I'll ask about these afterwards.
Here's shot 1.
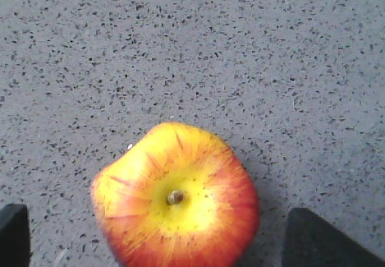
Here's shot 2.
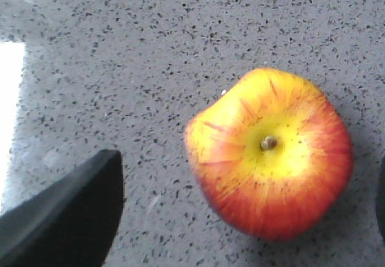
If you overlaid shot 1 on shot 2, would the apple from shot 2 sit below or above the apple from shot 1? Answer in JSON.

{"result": "above"}

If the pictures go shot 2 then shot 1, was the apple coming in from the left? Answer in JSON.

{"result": "no"}

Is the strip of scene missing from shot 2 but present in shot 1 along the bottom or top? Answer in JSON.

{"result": "top"}

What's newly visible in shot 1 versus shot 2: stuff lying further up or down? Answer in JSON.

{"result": "up"}

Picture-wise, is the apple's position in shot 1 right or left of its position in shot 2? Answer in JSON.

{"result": "left"}

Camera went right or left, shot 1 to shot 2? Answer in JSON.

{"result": "left"}

